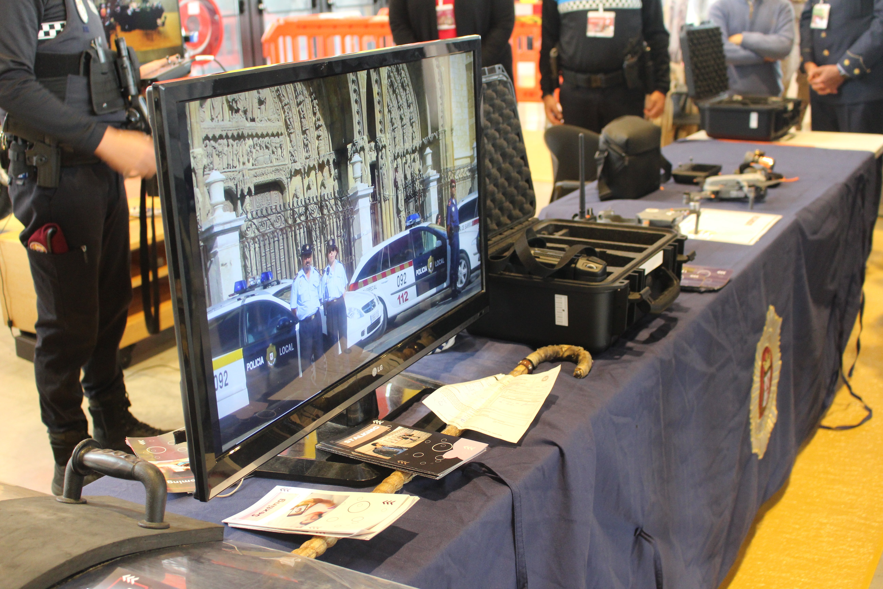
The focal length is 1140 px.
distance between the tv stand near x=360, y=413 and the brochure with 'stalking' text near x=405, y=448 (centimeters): 14
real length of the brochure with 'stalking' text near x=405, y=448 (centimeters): 23
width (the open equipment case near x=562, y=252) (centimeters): 39
